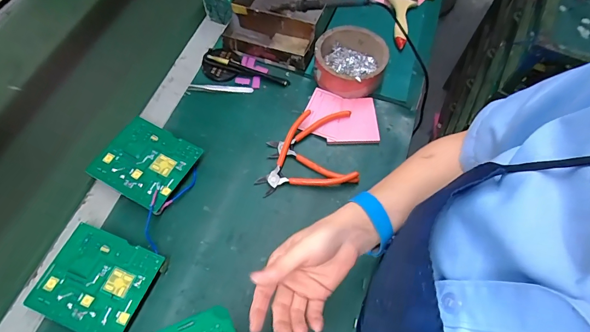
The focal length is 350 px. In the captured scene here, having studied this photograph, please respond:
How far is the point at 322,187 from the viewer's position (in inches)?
20.77

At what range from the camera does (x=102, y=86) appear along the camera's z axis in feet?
2.158

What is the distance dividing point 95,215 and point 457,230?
1.576 ft

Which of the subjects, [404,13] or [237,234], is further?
[404,13]

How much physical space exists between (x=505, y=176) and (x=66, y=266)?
19.65 inches

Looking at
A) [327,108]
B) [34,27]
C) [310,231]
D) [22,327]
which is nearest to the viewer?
[310,231]

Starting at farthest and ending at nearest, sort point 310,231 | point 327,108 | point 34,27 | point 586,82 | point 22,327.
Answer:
1. point 34,27
2. point 327,108
3. point 22,327
4. point 310,231
5. point 586,82

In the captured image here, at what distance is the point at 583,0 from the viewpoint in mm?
650

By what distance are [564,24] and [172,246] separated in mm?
766

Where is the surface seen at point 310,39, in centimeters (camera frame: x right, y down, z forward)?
(2.7, -22.1, 61.0)

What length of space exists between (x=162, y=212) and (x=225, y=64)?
0.904ft

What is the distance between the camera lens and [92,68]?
2.095ft

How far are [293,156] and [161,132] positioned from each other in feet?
0.679

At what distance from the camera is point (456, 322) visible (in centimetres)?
22.2

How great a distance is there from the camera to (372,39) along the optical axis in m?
0.605

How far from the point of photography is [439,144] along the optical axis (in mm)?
388

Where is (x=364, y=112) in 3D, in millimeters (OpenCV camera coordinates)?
(118, -91, 585)

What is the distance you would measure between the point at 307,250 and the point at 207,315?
0.317ft

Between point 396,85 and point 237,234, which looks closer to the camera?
point 237,234

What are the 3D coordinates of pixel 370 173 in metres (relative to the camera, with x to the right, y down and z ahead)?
(0.120, 0.012, 0.547)

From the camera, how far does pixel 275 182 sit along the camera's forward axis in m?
0.525

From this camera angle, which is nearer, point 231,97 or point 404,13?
point 231,97

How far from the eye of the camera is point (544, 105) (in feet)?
0.882
